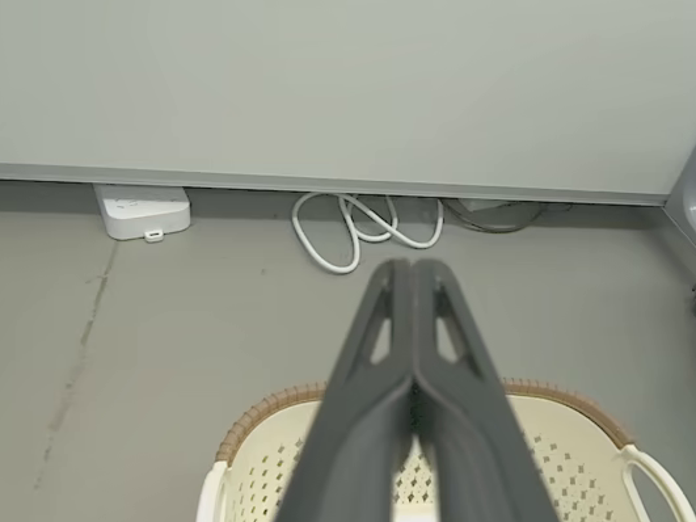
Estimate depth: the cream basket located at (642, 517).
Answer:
Looks like 41.9 cm.
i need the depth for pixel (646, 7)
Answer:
Around 65.5 cm.
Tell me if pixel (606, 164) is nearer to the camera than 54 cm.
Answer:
no
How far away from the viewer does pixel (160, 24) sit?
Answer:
Its depth is about 62.7 cm.
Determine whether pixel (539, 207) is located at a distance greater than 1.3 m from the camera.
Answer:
no
